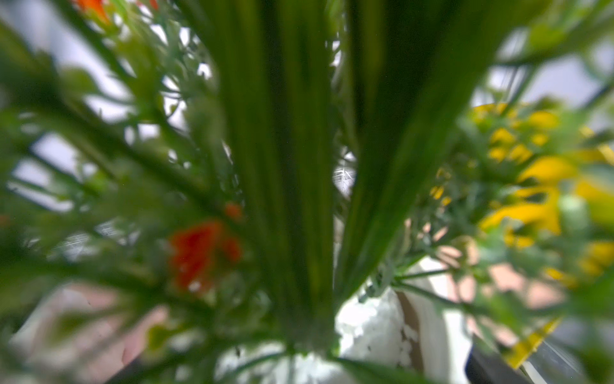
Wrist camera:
### Estimate the camera's range to point (491,49).
The range from the camera to point (491,49) is 2.0 inches.

### Report the depth value at point (501,364).
The distance between the camera and point (501,364) comes out to 3.1 inches.

### Camera distance of point (245,346)?
The z-distance from the camera to point (245,346) is 3.1 inches.

### Is point (371,329) less than 6 inches out from the lens? (yes/no)
yes

### Check: point (211,372) nearer than 4 inches to camera? (yes/no)
yes

### Measure point (245,346) to point (211,372), straight line.
The vector from point (245,346) to point (211,372) has a length of 0.5 inches.

### How much distance lies between point (371,329) and point (247,359), point to point?
A straight line from point (371,329) to point (247,359) would be 2.2 inches long.

